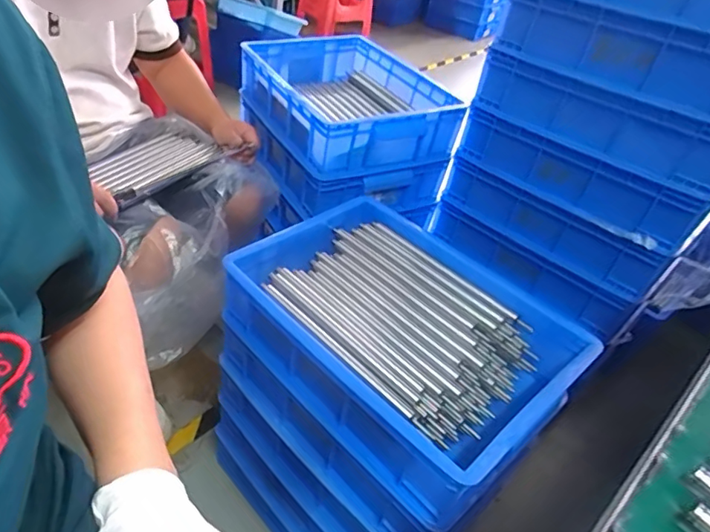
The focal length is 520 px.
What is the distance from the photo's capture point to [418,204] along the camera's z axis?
1068mm

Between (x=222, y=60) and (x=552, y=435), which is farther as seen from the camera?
(x=222, y=60)

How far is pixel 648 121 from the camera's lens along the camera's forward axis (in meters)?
0.829

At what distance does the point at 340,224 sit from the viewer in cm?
83.1

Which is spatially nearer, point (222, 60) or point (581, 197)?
point (581, 197)

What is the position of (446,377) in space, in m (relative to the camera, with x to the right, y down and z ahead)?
(0.103, 0.132, 0.651)

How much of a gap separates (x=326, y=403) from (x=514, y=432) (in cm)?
21.9

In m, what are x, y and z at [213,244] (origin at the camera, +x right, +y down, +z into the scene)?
(-0.234, -0.036, 0.828)

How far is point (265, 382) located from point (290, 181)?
41.5cm

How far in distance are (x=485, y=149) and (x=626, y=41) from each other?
27.6 centimetres

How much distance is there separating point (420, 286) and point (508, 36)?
0.442 m

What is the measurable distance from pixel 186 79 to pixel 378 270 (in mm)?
550

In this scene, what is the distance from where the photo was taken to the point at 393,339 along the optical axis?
0.686 meters

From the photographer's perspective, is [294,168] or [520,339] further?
[294,168]

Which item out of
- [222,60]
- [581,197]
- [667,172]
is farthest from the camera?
[222,60]

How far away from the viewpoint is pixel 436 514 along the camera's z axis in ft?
1.911

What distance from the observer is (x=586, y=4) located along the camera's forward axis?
0.788 metres

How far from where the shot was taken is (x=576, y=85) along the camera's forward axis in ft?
2.815

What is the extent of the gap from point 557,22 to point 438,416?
605 millimetres

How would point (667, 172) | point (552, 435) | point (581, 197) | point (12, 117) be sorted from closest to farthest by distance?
1. point (12, 117)
2. point (667, 172)
3. point (581, 197)
4. point (552, 435)

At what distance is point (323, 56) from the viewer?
1148 mm

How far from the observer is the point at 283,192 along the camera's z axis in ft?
3.359

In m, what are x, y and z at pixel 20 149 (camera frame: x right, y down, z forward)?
(-0.133, -0.046, 0.187)
